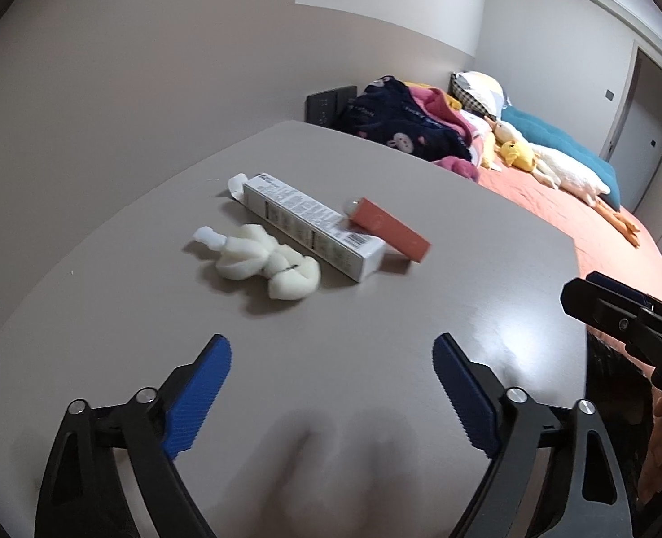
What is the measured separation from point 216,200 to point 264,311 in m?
0.145

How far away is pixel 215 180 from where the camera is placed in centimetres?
28.5

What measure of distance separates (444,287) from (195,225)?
224mm

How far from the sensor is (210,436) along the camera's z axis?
122mm

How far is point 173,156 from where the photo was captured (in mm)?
278

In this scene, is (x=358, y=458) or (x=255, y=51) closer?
(x=358, y=458)

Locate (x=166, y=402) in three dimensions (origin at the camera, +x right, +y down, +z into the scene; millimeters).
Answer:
(-49, 39, 64)

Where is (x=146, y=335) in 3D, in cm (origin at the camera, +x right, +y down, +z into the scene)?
(-12.7, 4.6, 15.7)

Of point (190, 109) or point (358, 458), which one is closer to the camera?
point (358, 458)

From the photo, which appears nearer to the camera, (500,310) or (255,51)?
(500,310)

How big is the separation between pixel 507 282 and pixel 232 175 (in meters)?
0.307

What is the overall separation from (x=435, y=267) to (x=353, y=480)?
6.66 inches

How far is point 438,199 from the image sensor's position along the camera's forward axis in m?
0.285

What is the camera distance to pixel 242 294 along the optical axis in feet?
0.616

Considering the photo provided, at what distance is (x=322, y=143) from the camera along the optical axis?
358 millimetres

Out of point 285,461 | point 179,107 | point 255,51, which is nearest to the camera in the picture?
point 285,461

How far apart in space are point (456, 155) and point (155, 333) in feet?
1.718

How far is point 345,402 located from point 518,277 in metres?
0.194

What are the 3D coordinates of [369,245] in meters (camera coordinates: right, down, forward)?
(0.027, -0.016, 0.190)

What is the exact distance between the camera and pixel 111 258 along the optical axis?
0.199 m

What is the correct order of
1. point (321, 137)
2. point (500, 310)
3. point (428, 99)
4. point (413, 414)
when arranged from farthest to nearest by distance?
point (428, 99)
point (321, 137)
point (500, 310)
point (413, 414)

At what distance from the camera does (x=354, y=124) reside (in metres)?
0.487

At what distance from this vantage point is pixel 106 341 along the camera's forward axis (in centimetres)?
14.8
